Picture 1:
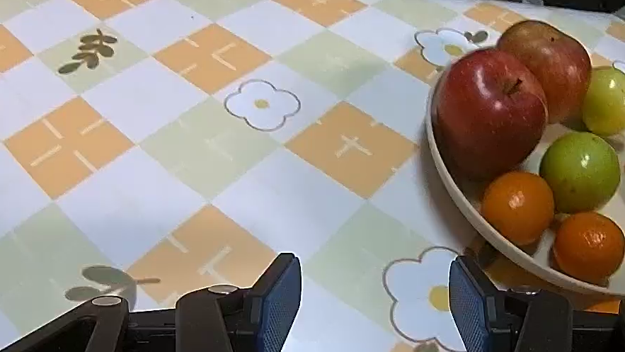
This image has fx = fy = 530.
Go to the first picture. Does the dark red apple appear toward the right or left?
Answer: right
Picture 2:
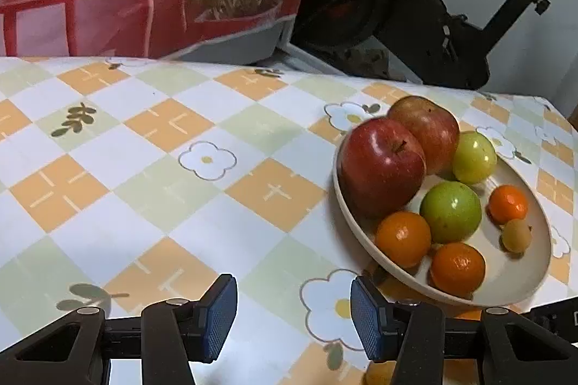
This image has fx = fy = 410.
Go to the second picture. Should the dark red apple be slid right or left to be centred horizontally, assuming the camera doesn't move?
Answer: left
